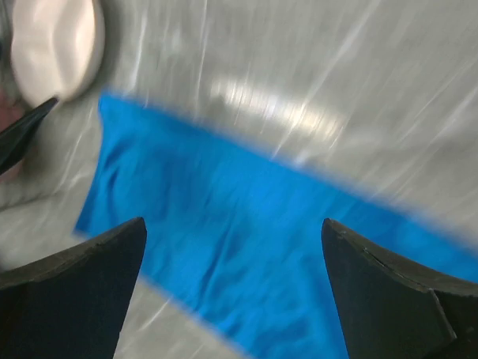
camera to the blue cloth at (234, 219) distance pls
Roughly is fine. Write numbers in words.
Answer: Thirty-seven centimetres
